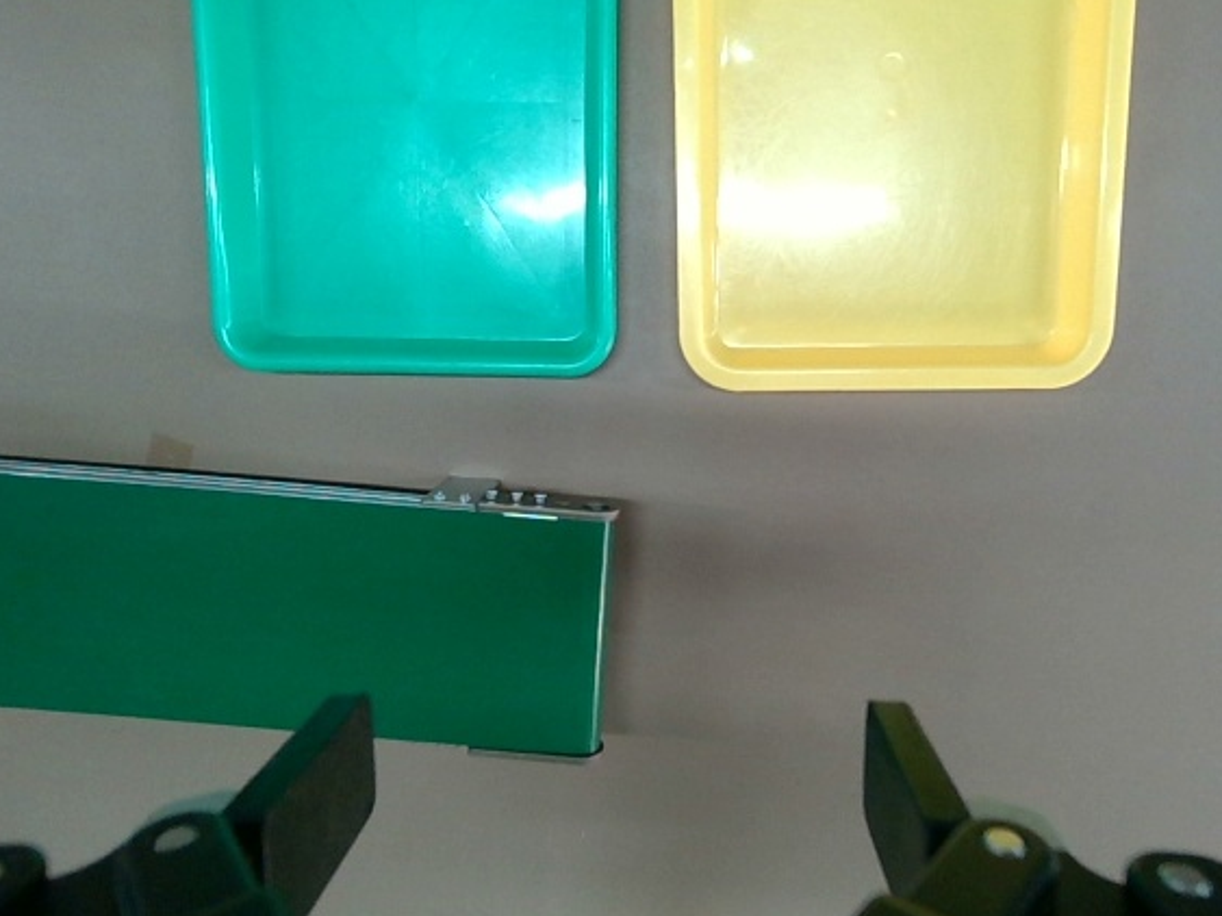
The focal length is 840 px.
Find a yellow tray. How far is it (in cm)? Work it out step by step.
Pixel: (904, 131)
Edges: (676, 142), (1125, 142)
Size in the image = 1125 - 676 = 449 px
True size: about 26.5 cm
Distance = focal length * true size / size in the image = 840 * 26.5 / 449 = 49.6 cm
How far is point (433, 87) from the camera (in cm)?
52.1
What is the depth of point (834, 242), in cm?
52.9
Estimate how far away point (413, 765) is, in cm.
59.1
